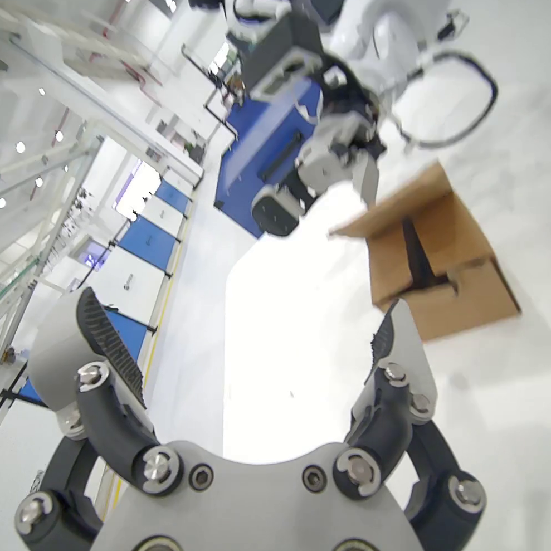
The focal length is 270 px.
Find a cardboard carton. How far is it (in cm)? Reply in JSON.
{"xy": [430, 254], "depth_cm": 19.5}
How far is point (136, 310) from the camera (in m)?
3.821
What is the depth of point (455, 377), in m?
0.214
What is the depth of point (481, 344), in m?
0.210
